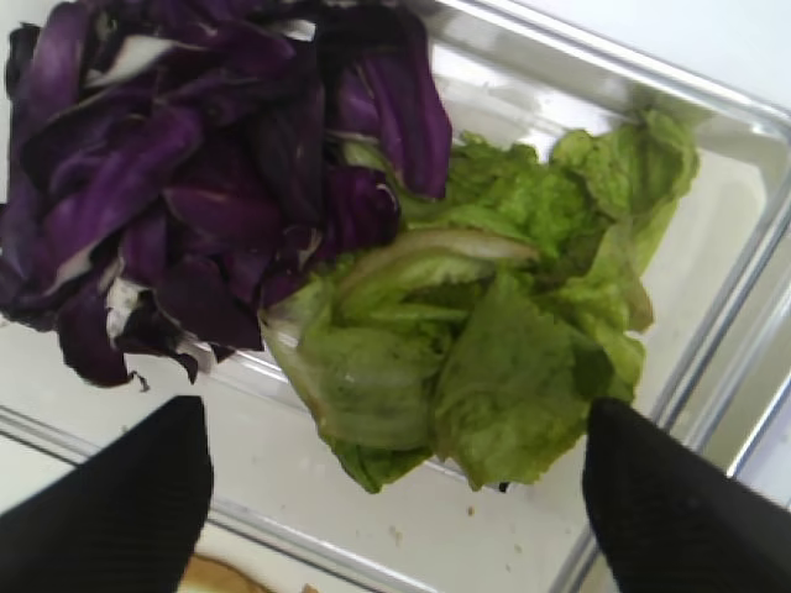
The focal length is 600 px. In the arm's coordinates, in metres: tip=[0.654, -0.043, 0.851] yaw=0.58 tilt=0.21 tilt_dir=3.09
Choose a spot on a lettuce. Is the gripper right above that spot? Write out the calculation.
Lettuce: pixel (494, 358)
Where the gripper would land: (419, 374)
Gap right in the image ≈ 0.018 m
Gap up in the image ≈ 0.007 m
Image right, in the arm's axes = (cos(yaw), sin(yaw)) = (cos(0.58), sin(0.58)) = (0.836, 0.548)
Image up, in the arm's axes = (-sin(yaw), cos(yaw)) = (-0.548, 0.836)
Move = gap right × image right + gap up × image up = 0.018 × (0.836, 0.548) + 0.007 × (-0.548, 0.836) = (0.011, 0.016) m
Target = tip + move = (0.654, -0.043) + (0.011, 0.016) = (0.665, -0.027) m
Length of the move = √(0.011² + 0.016²) = 0.019 m
Lined up (within 0.02 m)? 0.019 < 0.02, so yes
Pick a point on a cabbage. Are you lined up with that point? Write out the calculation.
Cabbage: pixel (187, 185)
Where the gripper would land: (419, 374)
Gap right in the image ≈ -0.057 m
Gap up in the image ≈ 0.047 m
Image right, in the arm's axes = (cos(yaw), sin(yaw)) = (cos(0.58), sin(0.58)) = (0.836, 0.548)
Image up, in the arm's axes = (-sin(yaw), cos(yaw)) = (-0.548, 0.836)
Move = gap right × image right + gap up × image up = -0.057 × (0.836, 0.548) + 0.047 × (-0.548, 0.836) = (-0.073, 0.008) m
Target = tip + move = (0.654, -0.043) + (-0.073, 0.008) = (0.581, -0.035) m
Length of the move = √((-0.073)² + 0.008²) = 0.073 m
Lined up (within 0.02 m)? 0.073 ≥ 0.02, so no
